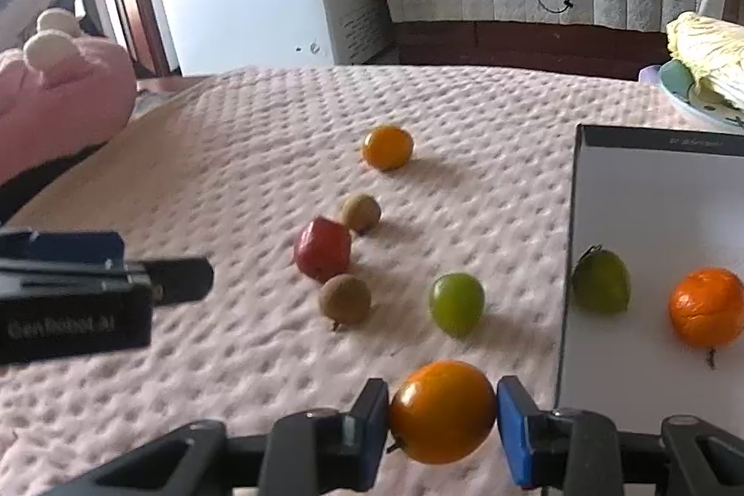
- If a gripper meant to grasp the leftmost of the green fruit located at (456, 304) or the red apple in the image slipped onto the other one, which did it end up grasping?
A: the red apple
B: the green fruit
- B
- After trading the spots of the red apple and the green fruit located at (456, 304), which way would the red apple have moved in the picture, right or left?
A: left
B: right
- B
